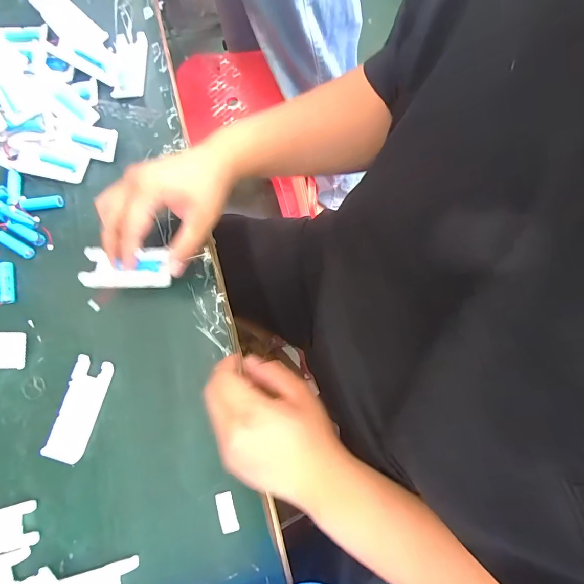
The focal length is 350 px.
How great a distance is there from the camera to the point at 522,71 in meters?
0.19

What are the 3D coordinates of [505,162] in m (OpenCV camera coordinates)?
(0.123, -0.074, 0.200)

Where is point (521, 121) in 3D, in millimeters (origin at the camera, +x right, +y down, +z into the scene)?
(125, -93, 190)

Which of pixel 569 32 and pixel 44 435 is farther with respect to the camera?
pixel 44 435

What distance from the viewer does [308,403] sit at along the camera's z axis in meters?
0.30

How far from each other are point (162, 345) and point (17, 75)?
1.370 ft

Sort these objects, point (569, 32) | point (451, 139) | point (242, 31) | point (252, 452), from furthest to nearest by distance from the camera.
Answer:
point (242, 31)
point (252, 452)
point (451, 139)
point (569, 32)

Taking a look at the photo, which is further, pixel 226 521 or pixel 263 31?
pixel 263 31

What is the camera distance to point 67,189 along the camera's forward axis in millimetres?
447

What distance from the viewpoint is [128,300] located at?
0.40 meters

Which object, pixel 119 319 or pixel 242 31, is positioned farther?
pixel 242 31

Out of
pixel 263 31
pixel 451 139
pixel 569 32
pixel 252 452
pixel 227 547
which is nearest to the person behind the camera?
pixel 569 32

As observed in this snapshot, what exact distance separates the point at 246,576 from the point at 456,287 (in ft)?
1.07

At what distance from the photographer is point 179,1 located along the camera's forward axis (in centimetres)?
118.4

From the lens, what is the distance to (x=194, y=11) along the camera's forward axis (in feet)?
4.05

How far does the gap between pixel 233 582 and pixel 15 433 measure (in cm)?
27.6

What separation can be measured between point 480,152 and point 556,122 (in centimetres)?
4.1

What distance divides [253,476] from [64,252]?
35.3cm

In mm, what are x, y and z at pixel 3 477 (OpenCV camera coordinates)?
(-301, 194, 361)

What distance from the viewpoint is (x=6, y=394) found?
384 millimetres

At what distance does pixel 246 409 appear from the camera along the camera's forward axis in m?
0.27

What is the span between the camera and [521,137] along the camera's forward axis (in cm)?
19.0

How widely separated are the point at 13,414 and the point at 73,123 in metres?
0.36
